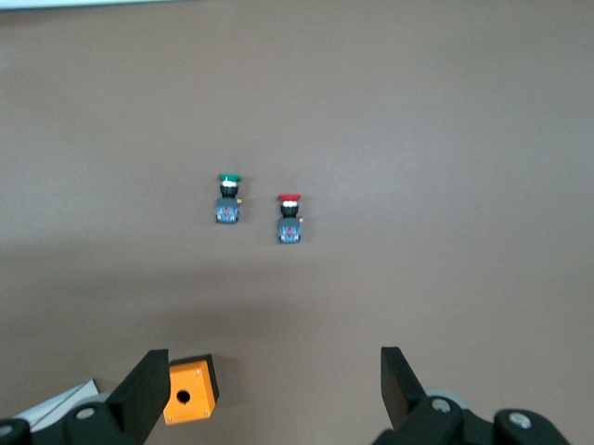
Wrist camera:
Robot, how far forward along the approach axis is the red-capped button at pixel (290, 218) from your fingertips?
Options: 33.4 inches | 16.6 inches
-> 16.6 inches
